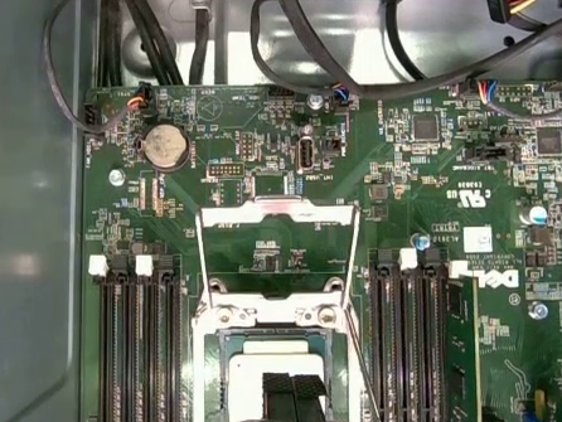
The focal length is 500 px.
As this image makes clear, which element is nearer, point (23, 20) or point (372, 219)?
point (23, 20)

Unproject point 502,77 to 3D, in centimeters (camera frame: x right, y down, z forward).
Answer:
(11.0, -6.7, 25.0)

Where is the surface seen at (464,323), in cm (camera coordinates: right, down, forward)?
(7.5, 4.6, 21.1)

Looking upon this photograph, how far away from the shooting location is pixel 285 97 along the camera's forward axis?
0.234m

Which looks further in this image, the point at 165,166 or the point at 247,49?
the point at 247,49

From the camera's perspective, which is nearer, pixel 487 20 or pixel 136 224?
pixel 136 224

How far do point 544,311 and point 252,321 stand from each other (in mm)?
133

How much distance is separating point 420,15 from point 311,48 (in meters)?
0.100

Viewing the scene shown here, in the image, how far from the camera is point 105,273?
8.56 inches

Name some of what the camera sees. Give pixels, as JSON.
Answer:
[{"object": "cpu cover", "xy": [279, 209]}]

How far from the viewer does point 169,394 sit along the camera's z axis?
0.229 metres

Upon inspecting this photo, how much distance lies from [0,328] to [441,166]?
0.195 metres

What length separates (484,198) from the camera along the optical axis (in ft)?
0.779

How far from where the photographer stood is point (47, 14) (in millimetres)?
196

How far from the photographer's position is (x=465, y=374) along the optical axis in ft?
0.693

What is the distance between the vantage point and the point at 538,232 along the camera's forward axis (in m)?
0.234

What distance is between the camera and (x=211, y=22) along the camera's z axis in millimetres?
251

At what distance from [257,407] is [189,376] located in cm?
3.4
